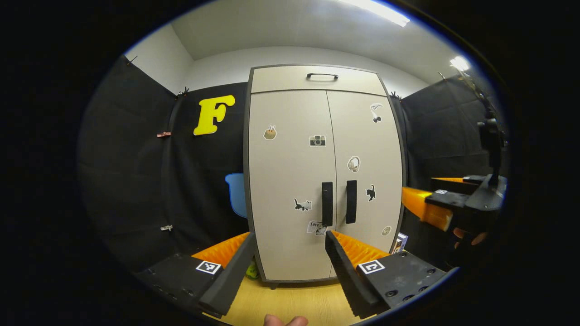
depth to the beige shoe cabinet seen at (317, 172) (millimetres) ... 404
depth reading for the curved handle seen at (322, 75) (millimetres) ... 419
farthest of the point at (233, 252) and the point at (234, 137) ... point at (234, 137)
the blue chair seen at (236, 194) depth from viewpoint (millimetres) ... 775
